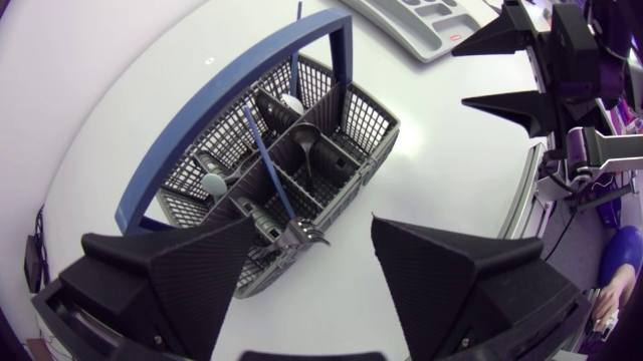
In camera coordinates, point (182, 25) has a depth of 46.4 cm.
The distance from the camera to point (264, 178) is 22.8 cm.
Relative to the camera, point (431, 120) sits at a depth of 33.0 cm.
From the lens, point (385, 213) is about 29.2 cm away.
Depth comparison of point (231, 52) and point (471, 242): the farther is point (231, 52).
